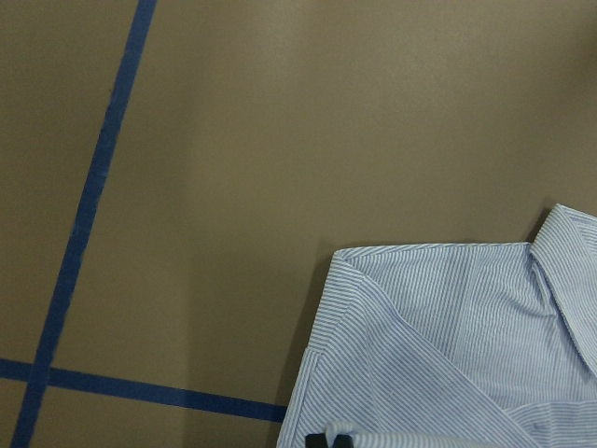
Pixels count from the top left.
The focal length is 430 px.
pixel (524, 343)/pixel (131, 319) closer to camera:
Pixel (131, 319).
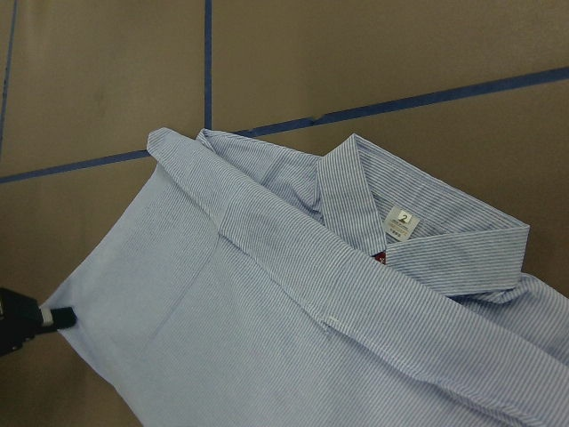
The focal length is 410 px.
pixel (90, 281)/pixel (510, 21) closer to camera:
Pixel (510, 21).
